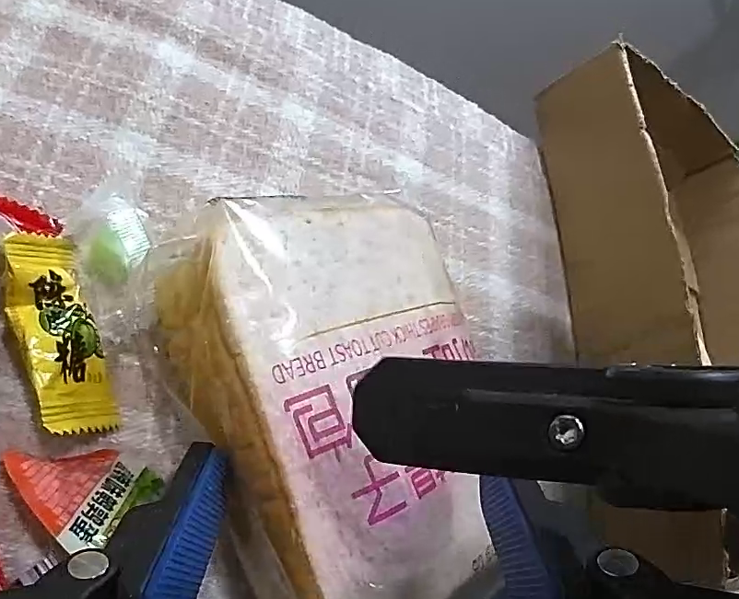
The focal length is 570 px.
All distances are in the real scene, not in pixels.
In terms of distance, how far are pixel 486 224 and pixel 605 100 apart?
0.088 meters

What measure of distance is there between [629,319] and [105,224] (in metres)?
0.194

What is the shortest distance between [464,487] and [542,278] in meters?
0.137

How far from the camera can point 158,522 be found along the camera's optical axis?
0.280 feet

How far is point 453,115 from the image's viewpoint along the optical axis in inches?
9.68

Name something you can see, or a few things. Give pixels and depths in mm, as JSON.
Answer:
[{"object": "open cardboard box", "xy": [644, 231], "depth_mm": 211}, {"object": "yellow candy", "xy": [57, 334], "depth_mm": 111}]

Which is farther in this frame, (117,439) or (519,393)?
(117,439)

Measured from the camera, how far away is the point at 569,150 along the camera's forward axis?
0.257 meters

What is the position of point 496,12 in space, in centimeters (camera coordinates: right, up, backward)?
(15.8, 35.6, -62.5)

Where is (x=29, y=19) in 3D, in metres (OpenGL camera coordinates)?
(-0.106, 0.089, -0.138)

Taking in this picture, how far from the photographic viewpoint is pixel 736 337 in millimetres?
313

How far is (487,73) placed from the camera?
0.724m

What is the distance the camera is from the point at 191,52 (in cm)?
17.0

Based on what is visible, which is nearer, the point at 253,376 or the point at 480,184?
the point at 253,376

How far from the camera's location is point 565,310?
0.245m

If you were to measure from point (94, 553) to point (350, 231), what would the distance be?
0.301 ft

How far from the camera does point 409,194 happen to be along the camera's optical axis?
209mm

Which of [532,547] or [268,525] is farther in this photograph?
[268,525]
